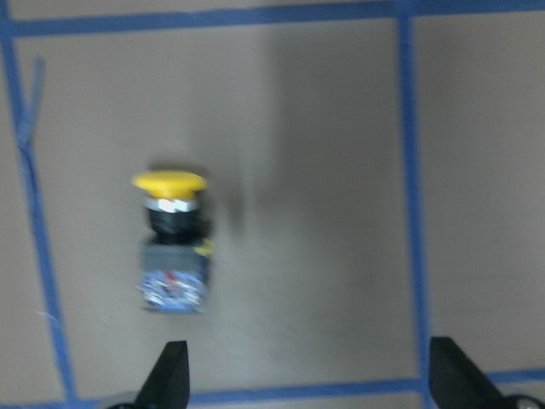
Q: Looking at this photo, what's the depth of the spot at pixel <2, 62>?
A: It's about 9.6 inches away.
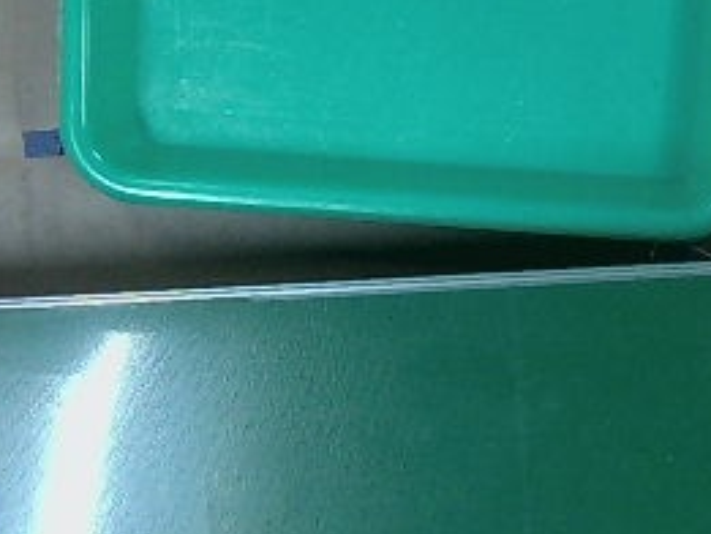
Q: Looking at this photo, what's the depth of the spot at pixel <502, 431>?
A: It's about 16.4 inches away.
